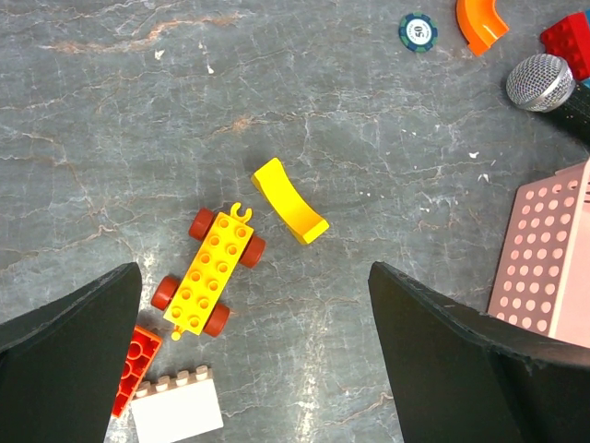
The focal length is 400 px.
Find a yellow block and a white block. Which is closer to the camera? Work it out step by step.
Yellow block: at (306, 223), depth ≈ 34.2 cm
White block: at (176, 411), depth ≈ 30.4 cm
Compare the depths: 30.4 < 34.2
Answer: white block
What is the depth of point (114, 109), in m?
0.347
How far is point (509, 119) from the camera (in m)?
0.401
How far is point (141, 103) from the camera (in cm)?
35.1
